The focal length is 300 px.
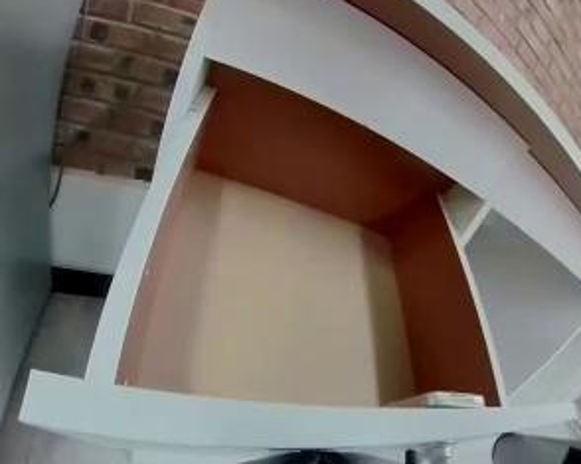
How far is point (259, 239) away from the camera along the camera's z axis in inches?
12.42

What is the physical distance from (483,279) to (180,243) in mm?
843

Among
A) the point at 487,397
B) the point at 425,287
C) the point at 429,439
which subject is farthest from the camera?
the point at 425,287

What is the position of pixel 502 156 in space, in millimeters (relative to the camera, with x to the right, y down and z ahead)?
(218, -88, 272)

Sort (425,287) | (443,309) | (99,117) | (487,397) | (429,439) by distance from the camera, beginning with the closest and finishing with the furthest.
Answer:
(429,439)
(487,397)
(443,309)
(425,287)
(99,117)

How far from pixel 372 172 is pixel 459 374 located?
0.24 metres

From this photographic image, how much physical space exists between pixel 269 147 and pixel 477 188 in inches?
8.83

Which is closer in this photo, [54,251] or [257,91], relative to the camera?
[257,91]

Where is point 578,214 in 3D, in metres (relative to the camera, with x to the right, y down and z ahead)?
(0.422, -0.050, 0.336)

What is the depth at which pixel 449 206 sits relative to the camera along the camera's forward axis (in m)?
0.34

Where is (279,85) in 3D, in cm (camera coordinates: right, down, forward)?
(-1.1, -13.8, 27.7)

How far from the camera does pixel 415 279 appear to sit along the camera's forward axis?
13.26 inches

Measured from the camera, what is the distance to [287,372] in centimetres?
23.3

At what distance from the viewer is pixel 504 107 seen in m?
0.23

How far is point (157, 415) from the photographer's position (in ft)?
0.25

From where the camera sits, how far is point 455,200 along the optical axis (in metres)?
0.33

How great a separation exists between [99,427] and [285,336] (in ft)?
0.65

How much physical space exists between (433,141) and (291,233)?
17.6cm

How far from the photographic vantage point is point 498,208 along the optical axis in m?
0.31

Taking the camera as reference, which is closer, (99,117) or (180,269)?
(180,269)

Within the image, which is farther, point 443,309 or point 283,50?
point 443,309

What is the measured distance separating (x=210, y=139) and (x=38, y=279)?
68.2 centimetres

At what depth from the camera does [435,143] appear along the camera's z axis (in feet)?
0.84
